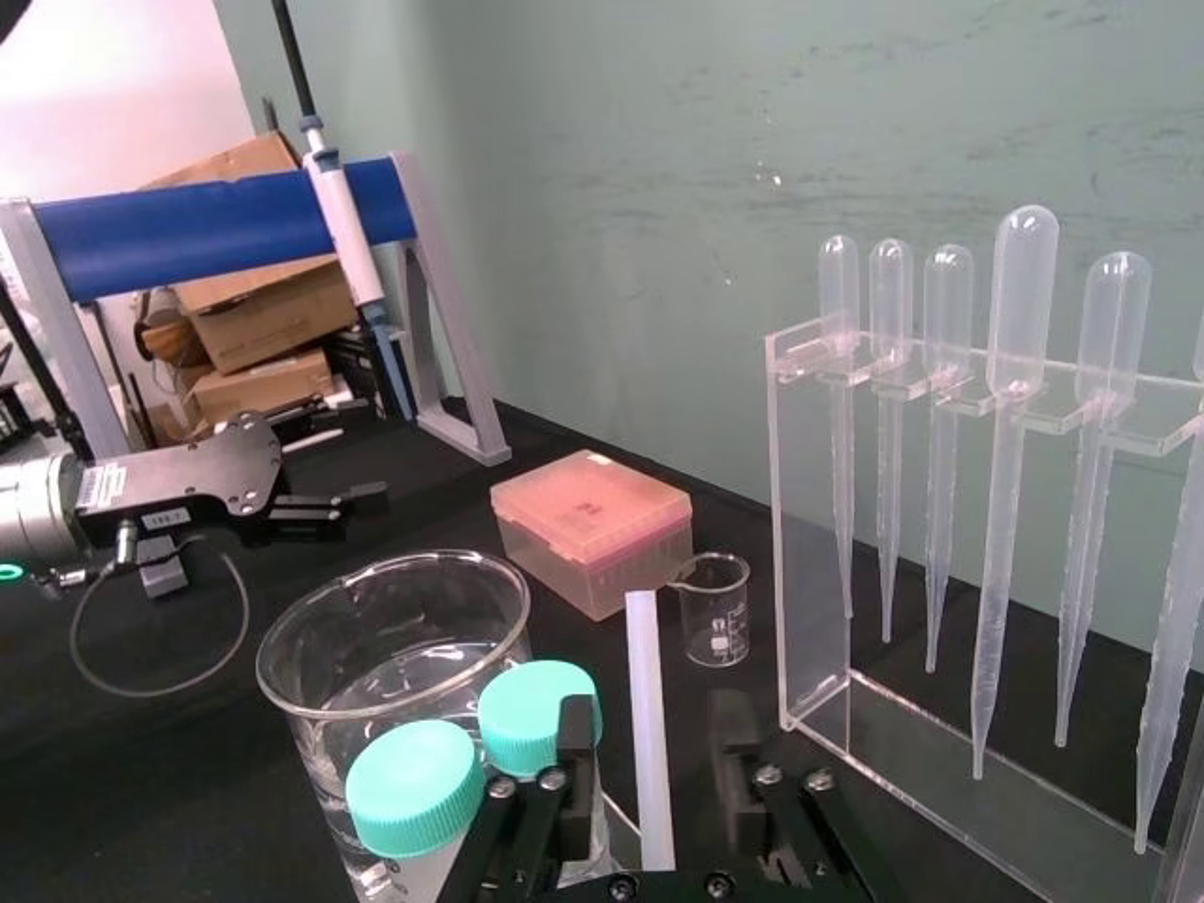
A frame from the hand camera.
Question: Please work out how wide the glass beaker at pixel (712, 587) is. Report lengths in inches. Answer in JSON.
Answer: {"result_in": 1.3}

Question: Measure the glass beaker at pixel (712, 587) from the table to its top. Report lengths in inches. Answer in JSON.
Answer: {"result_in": 1.8}

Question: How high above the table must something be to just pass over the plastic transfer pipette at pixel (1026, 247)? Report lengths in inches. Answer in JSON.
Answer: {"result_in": 9.0}

